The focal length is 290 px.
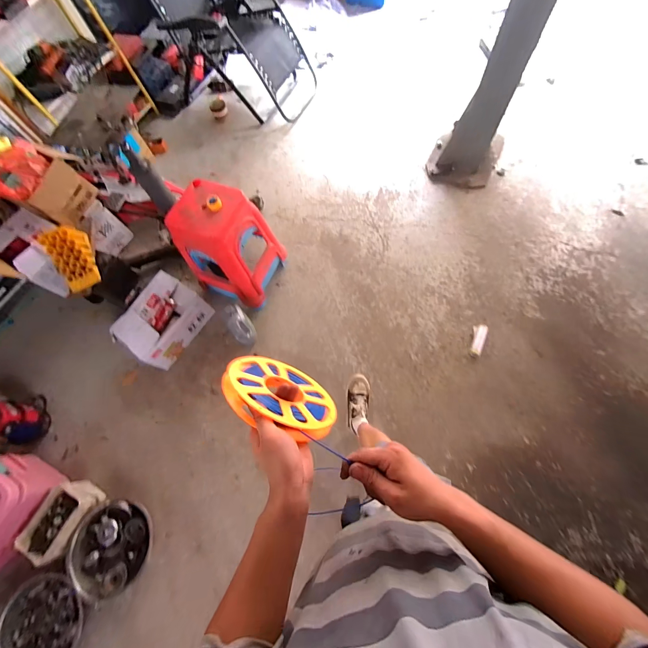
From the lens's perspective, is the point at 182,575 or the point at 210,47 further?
the point at 210,47

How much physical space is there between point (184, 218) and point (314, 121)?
1658mm

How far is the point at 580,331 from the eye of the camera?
1.588 m

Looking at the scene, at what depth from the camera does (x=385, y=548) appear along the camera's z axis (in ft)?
1.220

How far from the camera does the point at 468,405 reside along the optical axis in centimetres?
145.6

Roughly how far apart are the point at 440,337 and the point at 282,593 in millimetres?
1438

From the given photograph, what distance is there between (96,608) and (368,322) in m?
1.713

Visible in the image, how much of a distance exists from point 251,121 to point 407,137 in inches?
47.04

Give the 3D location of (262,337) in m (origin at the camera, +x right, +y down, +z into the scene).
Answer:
(-0.341, 0.072, 1.638)

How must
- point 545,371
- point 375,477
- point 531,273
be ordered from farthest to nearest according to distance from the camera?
point 531,273 > point 545,371 > point 375,477

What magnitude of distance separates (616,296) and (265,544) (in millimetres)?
2231

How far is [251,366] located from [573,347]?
1.763m

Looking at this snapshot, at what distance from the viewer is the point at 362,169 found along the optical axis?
211.3cm

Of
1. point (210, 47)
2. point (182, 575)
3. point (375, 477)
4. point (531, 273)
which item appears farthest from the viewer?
point (210, 47)

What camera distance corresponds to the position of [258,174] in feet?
6.843

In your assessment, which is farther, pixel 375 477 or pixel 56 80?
pixel 56 80

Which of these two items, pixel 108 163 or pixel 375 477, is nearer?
pixel 375 477

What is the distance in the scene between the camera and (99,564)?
1234 millimetres

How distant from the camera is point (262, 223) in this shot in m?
1.433

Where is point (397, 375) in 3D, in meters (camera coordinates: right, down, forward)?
(0.380, 0.265, 1.516)

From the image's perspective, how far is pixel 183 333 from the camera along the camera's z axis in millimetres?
1541

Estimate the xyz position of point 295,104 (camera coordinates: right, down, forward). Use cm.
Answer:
(-22.6, -175.8, 236.0)

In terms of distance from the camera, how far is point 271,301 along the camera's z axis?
66.73 inches
